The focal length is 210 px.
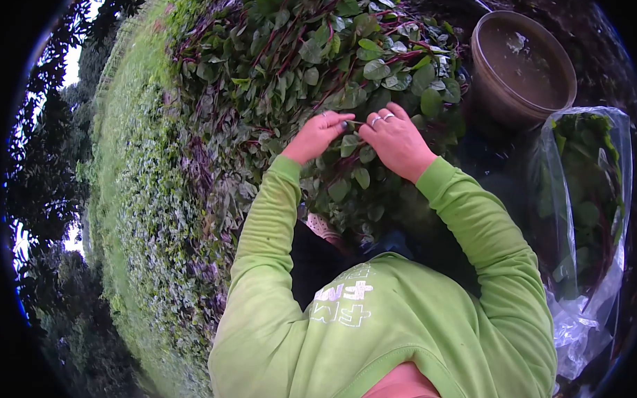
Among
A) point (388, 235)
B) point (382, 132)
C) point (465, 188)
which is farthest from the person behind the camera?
point (388, 235)

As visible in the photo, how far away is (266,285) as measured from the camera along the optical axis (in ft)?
0.938

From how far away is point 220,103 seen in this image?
2.329 ft

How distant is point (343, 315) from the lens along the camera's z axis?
234mm

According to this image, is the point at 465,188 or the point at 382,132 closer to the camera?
the point at 465,188

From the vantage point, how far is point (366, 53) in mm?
348

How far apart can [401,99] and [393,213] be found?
34.8 centimetres

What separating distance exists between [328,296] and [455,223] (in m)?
0.220

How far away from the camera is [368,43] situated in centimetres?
33.2

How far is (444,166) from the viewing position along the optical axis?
0.279 meters

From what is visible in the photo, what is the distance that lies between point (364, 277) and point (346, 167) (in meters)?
0.243

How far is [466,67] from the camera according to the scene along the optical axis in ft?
1.844

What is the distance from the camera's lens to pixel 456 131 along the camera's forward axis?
45.1 cm

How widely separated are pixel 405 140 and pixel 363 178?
0.540 feet

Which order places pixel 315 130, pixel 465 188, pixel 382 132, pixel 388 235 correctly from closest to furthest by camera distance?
pixel 465 188, pixel 382 132, pixel 315 130, pixel 388 235

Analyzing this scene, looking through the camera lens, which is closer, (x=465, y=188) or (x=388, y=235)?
(x=465, y=188)

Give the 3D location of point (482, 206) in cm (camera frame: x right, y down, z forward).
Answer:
(23.2, 1.1, 23.9)

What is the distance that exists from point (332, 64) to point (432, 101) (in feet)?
0.853

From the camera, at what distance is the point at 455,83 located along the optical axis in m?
0.350

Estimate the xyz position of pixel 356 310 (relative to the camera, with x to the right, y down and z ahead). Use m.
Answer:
(0.047, 0.143, 0.243)

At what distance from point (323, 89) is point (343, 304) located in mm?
482

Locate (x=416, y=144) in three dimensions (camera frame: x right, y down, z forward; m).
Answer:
(0.158, -0.088, 0.312)
